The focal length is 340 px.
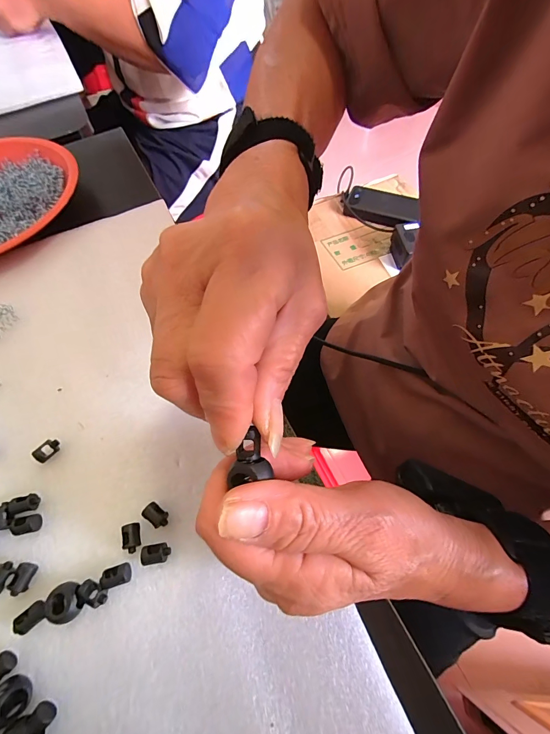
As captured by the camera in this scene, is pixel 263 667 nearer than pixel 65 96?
Yes

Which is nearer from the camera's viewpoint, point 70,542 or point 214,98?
point 70,542

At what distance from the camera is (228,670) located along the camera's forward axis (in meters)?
0.161

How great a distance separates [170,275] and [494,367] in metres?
0.205

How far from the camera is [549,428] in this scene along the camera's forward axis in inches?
7.94

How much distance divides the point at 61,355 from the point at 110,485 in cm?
11.2

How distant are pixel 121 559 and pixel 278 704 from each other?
10.2cm

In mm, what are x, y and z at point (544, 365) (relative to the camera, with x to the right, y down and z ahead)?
(155, -1, 193)

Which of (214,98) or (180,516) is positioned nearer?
(180,516)

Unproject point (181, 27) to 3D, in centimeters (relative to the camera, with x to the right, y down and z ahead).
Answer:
(-14.5, -52.5, 51.9)

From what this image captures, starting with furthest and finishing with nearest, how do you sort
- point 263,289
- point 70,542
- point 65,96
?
1. point 65,96
2. point 70,542
3. point 263,289

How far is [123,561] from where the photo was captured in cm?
18.1

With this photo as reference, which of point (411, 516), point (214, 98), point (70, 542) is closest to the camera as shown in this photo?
point (411, 516)

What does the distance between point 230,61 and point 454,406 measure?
77.8cm

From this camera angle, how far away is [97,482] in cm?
20.7

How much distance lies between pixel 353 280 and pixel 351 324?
0.675 ft

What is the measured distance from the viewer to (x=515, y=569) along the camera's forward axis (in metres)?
0.155

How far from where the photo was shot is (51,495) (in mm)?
204

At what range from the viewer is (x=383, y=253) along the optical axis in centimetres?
65.9

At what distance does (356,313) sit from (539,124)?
301 millimetres

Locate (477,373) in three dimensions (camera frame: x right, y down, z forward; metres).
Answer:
(0.141, 0.004, 0.234)

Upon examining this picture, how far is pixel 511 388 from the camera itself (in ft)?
0.691

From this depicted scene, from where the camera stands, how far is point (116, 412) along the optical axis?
0.741 feet
